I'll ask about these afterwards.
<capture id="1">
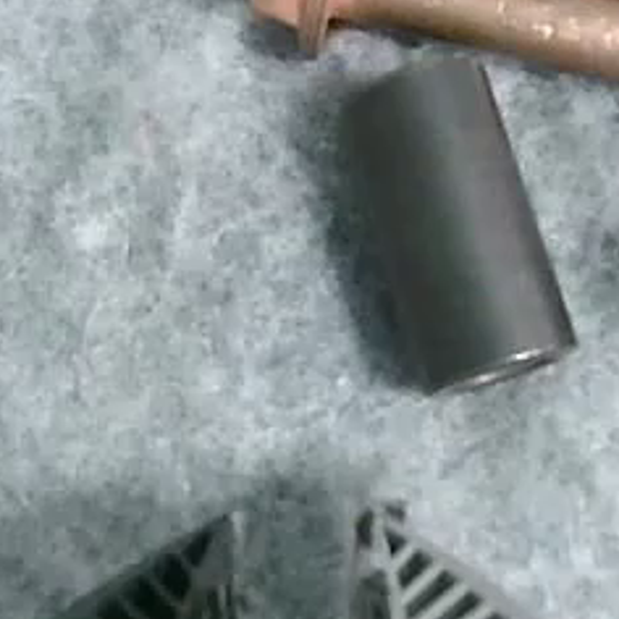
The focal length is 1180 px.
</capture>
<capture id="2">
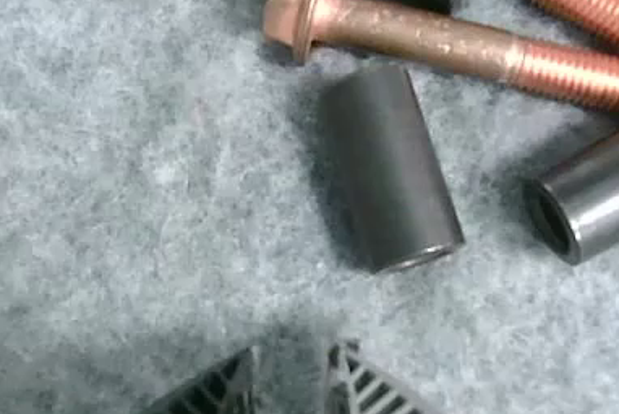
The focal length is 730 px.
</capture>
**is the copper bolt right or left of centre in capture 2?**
right

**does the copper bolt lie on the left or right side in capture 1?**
right

